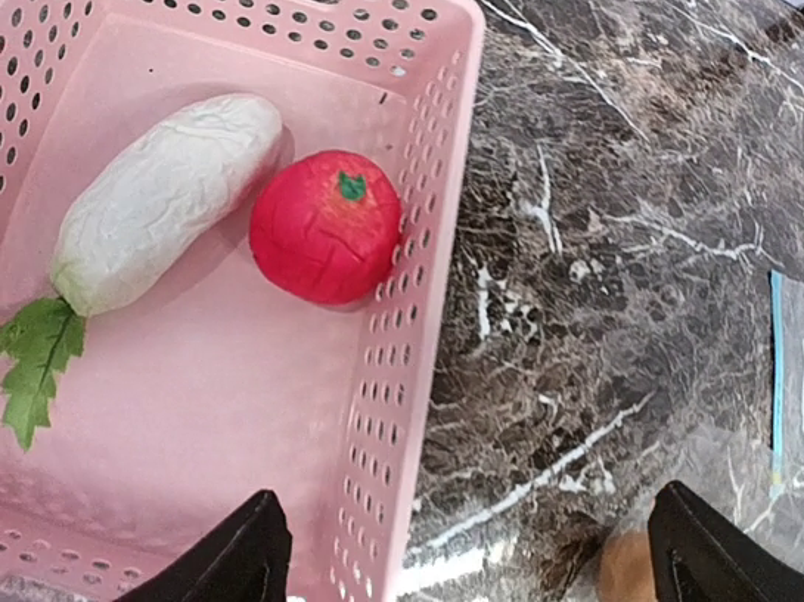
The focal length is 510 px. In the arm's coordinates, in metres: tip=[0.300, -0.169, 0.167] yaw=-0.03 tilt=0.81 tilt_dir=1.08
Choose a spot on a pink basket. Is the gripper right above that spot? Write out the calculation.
Pink basket: pixel (222, 388)
Spot straight below the gripper: (337, 448)
Error right in the picture ≈ -0.054 m
Error up in the picture ≈ 0.025 m
Picture right, in the arm's axes = (cos(yaw), sin(yaw)) = (cos(-0.03), sin(-0.03)) = (1.000, -0.030)
Picture up, in the arm's axes = (-sin(yaw), cos(yaw)) = (0.030, 1.000)
Move = error right * picture right + error up * picture up = -0.054 * (1.000, -0.030) + 0.025 * (0.030, 1.000) = (-0.053, 0.027) m
Target = tip + move = (0.300, -0.169) + (-0.053, 0.027) = (0.247, -0.142) m
Distance to move = sqrt((-0.053)^2 + 0.027^2) = 0.059 m
Lined up (within 0.02 m)? 0.059 >= 0.02, so no
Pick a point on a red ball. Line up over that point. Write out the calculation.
Red ball: pixel (326, 219)
Spot straight below the gripper: (337, 448)
Error right in the picture ≈ -0.018 m
Error up in the picture ≈ 0.090 m
Picture right, in the arm's axes = (cos(yaw), sin(yaw)) = (cos(-0.03), sin(-0.03)) = (1.000, -0.030)
Picture up, in the arm's axes = (-sin(yaw), cos(yaw)) = (0.030, 1.000)
Move = error right * picture right + error up * picture up = -0.018 * (1.000, -0.030) + 0.090 * (0.030, 1.000) = (-0.015, 0.091) m
Target = tip + move = (0.300, -0.169) + (-0.015, 0.091) = (0.285, -0.078) m
Distance to move = sqrt((-0.015)^2 + 0.091^2) = 0.092 m
Lined up to begin with (within 0.02 m)? 0.092 >= 0.02, so no
